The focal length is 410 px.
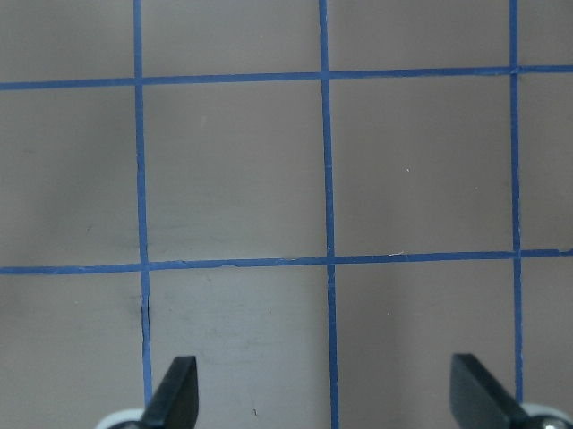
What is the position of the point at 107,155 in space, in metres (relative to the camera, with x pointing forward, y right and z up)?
(0.533, -0.235, 0.076)

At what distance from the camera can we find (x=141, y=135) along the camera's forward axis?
1.748ft

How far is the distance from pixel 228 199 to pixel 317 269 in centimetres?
14.6

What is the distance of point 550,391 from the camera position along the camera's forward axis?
0.535 metres

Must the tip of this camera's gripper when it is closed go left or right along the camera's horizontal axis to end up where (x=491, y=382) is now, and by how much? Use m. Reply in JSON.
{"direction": "right", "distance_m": 0.048}

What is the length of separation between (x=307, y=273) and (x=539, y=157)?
1.099 ft

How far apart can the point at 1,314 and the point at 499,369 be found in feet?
2.130

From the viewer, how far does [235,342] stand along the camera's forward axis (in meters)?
0.535

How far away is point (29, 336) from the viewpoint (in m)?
0.534

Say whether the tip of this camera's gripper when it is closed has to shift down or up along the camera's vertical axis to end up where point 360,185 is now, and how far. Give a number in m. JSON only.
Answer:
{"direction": "up", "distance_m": 0.095}

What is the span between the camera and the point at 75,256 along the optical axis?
21.02 inches

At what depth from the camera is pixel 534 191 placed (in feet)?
1.752

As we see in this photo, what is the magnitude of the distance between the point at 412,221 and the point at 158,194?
1.077 feet

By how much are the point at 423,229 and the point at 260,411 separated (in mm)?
317

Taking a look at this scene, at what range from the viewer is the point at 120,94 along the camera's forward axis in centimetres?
53.2

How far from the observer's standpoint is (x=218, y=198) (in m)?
0.534

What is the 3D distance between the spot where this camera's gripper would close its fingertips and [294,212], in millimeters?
379

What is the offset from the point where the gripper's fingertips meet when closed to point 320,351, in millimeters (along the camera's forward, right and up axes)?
(375, 27, -120)

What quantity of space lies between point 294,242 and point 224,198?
0.106 metres

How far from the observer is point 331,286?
535 millimetres

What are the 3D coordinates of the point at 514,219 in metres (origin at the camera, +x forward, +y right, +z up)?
(0.534, 0.289, -0.007)

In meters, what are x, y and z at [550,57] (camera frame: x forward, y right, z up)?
(0.532, 0.335, 0.202)
